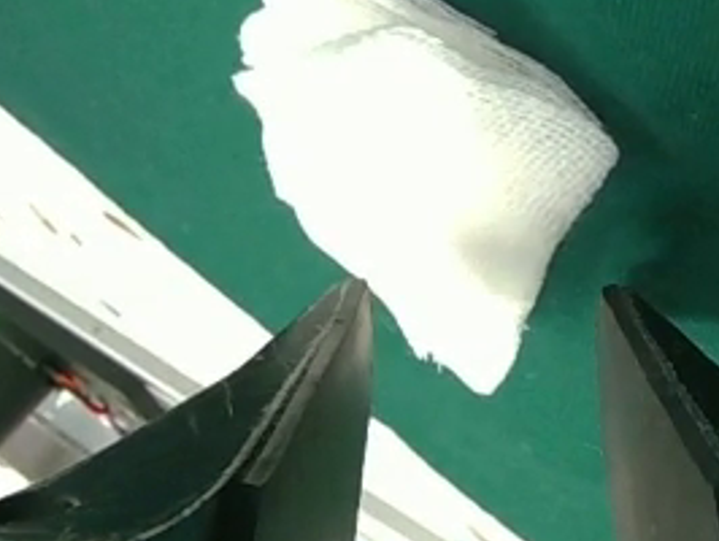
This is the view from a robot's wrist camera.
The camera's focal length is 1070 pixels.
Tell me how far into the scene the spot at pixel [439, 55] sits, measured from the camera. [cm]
12.3
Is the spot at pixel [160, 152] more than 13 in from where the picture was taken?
no
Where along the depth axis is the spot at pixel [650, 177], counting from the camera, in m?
0.127
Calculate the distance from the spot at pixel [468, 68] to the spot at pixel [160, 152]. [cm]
12.7
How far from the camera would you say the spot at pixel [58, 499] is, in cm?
8.0
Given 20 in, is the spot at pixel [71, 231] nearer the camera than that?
yes
